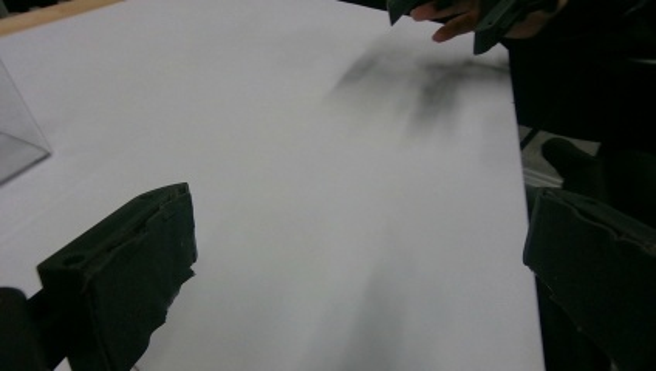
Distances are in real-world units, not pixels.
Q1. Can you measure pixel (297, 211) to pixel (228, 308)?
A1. 7cm

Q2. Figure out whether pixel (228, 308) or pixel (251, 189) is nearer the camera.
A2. Pixel (228, 308)

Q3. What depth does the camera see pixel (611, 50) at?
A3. 36cm

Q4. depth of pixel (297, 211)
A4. 21cm

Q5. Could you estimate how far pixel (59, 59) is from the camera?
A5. 32cm

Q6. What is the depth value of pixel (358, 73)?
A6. 36cm

